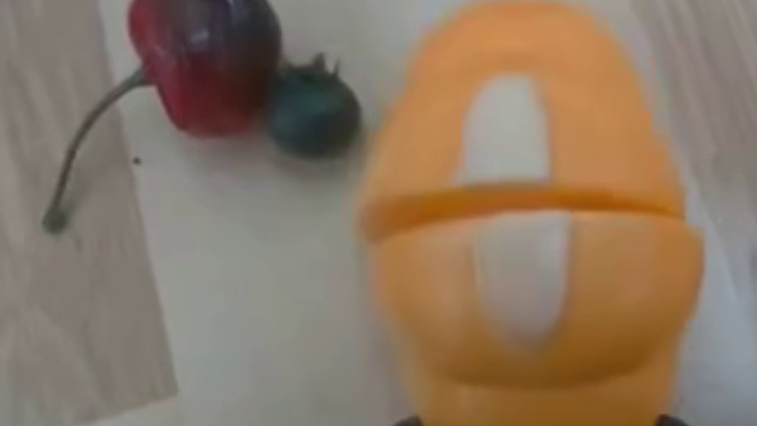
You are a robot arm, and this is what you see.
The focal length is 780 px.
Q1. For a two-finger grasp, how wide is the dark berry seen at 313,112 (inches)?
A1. 0.5in

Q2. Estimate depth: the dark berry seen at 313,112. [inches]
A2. 4.3in

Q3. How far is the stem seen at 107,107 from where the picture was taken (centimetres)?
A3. 12.2cm

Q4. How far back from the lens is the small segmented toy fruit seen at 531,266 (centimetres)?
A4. 8.0cm

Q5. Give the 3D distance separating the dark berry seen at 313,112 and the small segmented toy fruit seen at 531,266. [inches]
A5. 1.8in

